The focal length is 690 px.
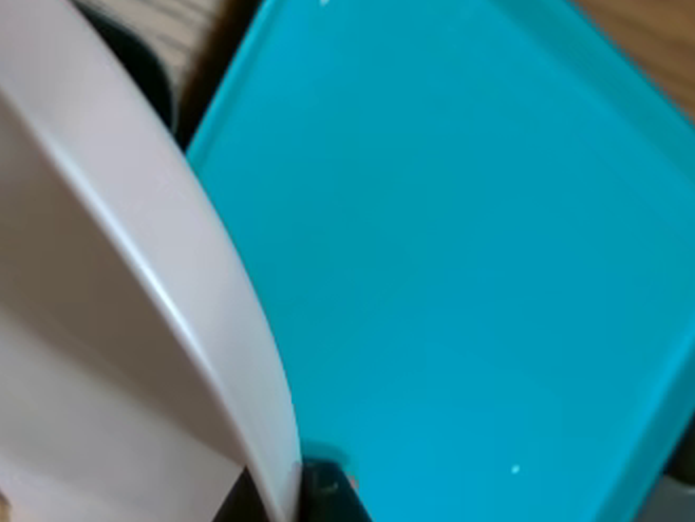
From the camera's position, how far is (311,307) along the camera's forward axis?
29.3 centimetres

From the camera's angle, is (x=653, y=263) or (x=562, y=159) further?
(x=653, y=263)

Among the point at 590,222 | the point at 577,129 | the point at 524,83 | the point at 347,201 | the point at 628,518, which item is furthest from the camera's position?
the point at 628,518

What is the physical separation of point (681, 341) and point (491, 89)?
26.4 cm

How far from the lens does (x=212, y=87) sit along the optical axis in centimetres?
23.8

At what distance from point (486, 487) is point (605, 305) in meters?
0.13

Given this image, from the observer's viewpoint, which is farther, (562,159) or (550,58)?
(562,159)

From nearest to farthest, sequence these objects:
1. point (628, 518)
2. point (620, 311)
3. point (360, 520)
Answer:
point (360, 520), point (620, 311), point (628, 518)

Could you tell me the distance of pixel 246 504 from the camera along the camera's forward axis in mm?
76

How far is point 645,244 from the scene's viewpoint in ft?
1.35

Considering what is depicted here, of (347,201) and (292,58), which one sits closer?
(292,58)

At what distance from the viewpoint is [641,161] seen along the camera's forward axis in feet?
1.26

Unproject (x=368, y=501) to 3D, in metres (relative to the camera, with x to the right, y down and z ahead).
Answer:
(0.010, 0.124, 0.357)

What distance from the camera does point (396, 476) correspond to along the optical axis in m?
0.36

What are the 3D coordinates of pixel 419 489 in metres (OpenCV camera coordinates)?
(0.038, 0.123, 0.377)

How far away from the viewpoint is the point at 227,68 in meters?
0.24

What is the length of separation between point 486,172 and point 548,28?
6.7cm

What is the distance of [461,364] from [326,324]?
93mm

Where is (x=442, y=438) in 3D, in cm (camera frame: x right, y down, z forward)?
(4.9, 9.4, 37.1)

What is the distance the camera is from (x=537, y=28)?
305mm

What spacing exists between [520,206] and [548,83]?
0.193 ft

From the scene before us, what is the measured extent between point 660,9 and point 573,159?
0.09m

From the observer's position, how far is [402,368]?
33.6 cm
